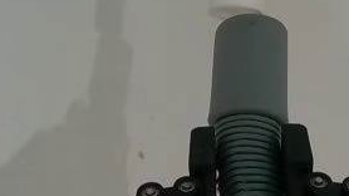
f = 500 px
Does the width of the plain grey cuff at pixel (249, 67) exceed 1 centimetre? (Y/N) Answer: Y
